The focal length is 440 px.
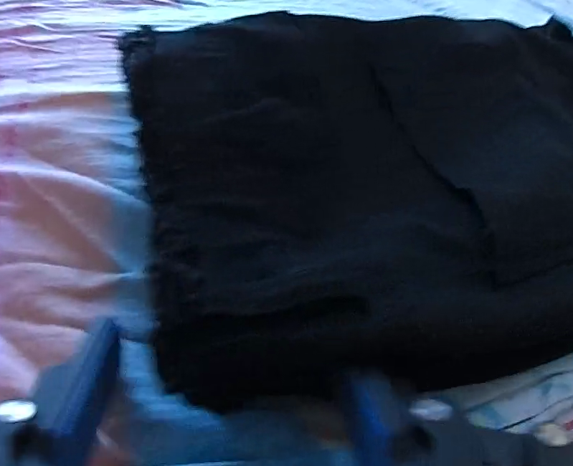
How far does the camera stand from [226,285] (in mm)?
111

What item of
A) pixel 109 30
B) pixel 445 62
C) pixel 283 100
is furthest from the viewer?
pixel 109 30

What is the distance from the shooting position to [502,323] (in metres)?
0.110

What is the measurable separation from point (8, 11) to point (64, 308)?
0.305 metres

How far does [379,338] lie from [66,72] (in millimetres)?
217

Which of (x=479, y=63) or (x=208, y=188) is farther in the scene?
(x=479, y=63)

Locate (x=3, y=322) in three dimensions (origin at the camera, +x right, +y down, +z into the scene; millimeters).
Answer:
(-87, 29, 115)

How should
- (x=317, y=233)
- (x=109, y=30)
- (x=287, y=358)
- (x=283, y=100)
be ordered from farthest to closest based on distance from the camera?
(x=109, y=30), (x=283, y=100), (x=317, y=233), (x=287, y=358)

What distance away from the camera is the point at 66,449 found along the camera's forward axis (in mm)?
64

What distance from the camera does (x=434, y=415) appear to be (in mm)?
78

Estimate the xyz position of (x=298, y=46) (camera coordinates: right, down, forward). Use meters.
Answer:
(0.007, -0.082, 0.183)

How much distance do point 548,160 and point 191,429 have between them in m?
0.160

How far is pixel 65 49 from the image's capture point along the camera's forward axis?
23.6cm

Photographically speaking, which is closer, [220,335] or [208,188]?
[220,335]

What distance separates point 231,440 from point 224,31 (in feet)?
0.564

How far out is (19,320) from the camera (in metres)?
0.117

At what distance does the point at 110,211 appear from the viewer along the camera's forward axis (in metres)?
0.151

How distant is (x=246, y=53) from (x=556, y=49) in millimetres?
191

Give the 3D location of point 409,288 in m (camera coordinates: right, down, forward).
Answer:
(0.033, 0.015, 0.114)

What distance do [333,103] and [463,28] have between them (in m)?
0.108

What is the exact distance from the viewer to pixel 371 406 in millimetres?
84

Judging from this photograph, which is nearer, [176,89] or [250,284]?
[250,284]

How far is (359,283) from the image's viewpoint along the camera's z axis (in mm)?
112
